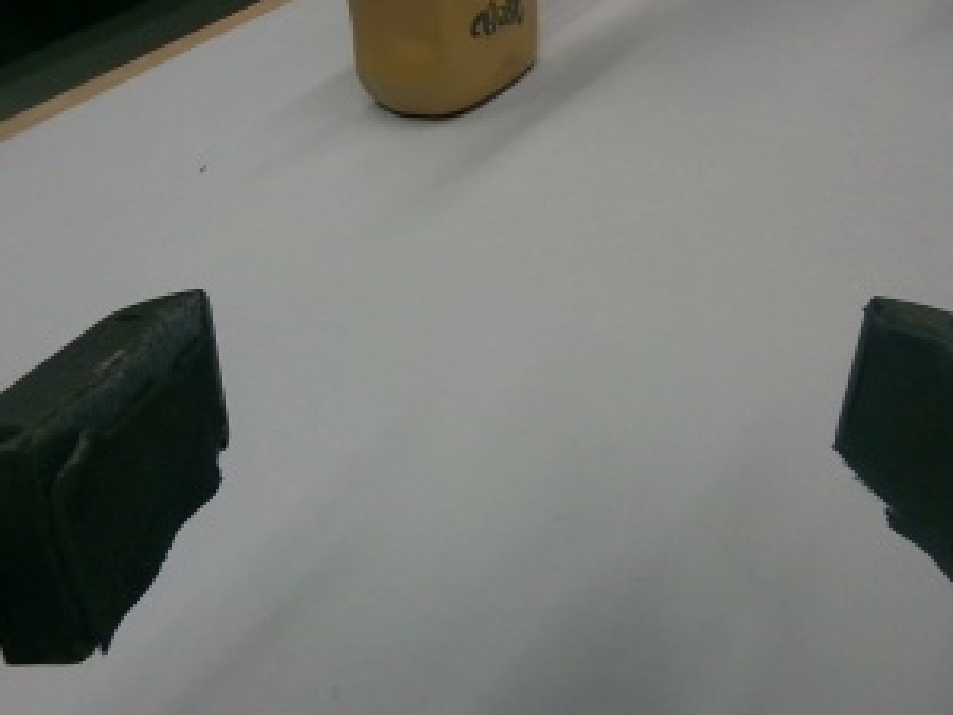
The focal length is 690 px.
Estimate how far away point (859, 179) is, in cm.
22.2
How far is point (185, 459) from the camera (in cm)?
8.6
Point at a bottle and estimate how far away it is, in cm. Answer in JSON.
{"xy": [443, 23], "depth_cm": 26.7}
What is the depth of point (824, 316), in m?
0.182
